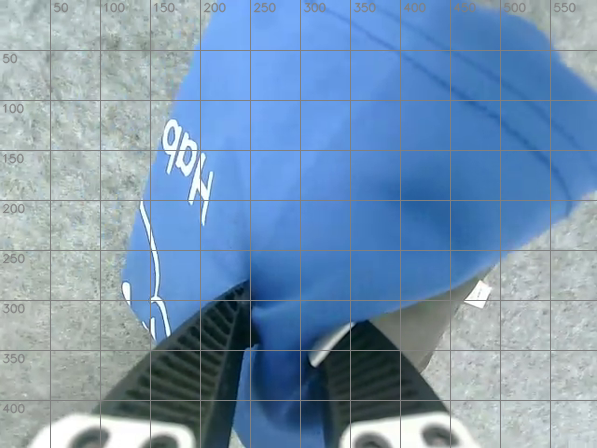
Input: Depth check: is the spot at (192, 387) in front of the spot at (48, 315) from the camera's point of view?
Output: Yes
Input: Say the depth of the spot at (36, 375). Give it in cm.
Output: 24.5 centimetres
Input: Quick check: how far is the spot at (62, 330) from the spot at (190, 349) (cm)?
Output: 18.7 centimetres
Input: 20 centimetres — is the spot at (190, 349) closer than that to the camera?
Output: Yes
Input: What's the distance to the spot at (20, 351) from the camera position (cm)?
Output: 24.1 centimetres
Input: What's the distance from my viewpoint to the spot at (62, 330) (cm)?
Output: 24.2 centimetres
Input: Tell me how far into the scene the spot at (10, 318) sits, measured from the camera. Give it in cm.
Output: 23.6 centimetres
